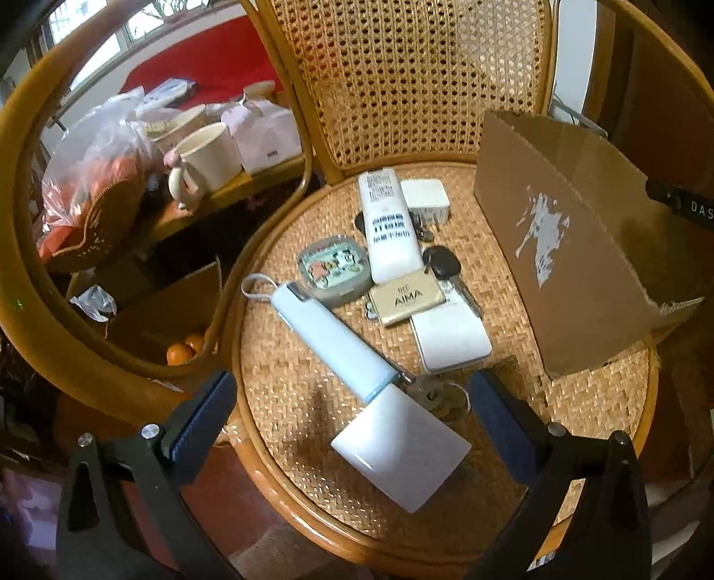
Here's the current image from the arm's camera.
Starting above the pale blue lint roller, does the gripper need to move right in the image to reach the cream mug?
no

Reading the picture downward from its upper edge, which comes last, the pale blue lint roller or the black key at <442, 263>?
the pale blue lint roller

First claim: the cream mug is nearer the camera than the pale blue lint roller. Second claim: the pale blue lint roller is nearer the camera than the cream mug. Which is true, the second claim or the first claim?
the second claim

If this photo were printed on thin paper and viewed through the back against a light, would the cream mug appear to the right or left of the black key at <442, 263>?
right

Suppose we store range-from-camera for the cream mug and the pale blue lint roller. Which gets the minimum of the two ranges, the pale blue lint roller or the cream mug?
the pale blue lint roller

